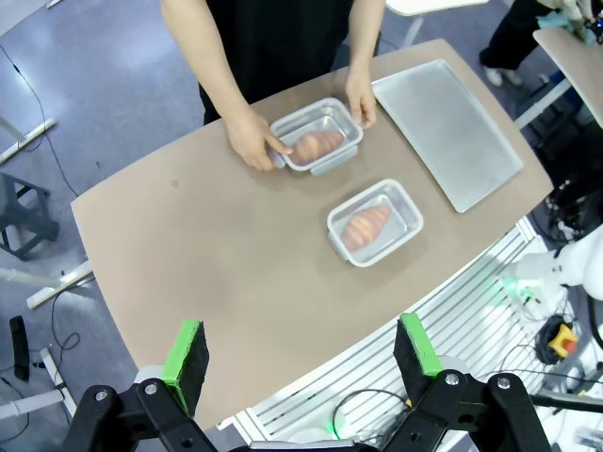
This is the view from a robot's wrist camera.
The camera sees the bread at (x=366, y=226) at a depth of 69 cm.
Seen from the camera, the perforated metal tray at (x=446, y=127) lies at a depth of 84 cm.
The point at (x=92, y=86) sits 175 cm from the camera.
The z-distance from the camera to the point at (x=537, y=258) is 82 cm.
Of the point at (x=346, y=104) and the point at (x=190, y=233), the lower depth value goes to the point at (x=190, y=233).
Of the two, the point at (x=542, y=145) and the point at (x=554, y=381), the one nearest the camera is the point at (x=554, y=381).
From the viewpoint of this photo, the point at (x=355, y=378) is 79 cm away.
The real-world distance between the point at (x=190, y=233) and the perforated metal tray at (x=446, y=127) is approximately 70 cm.
